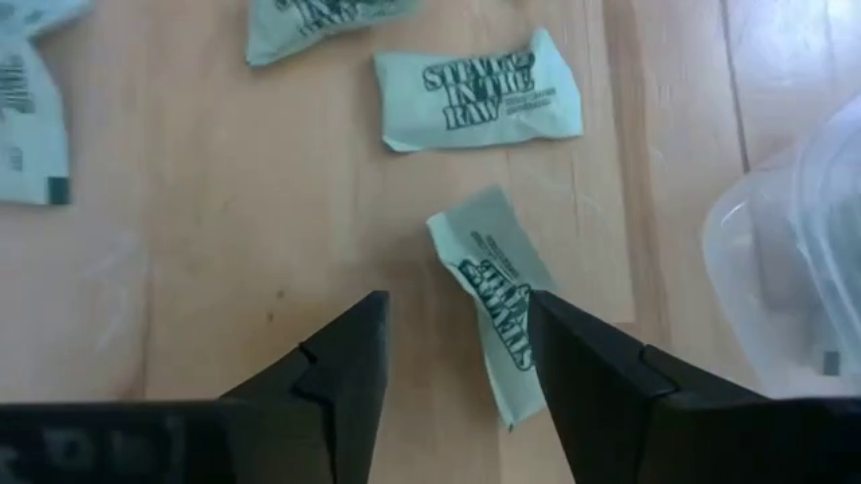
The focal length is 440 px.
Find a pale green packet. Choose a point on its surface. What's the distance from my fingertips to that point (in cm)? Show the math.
Where the fingertips would meet: pixel (470, 314), depth: about 10.9 cm
Pale green packet: pixel (494, 100), depth: about 12.3 cm
Forward = object depth - fingertip depth = 12.3 - 10.9 = 1.4 cm
Right of the fingertips: about 0.8 cm
Down from the fingertips: about -5.8 cm
Straight-line distance = sqrt(forward^2 + right^2 + down^2) = sqrt(1.4^2 + 0.8^2 + (-5.8)^2) = 6.0 cm
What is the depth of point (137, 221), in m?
0.111
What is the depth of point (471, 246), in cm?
11.9
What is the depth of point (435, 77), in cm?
12.2
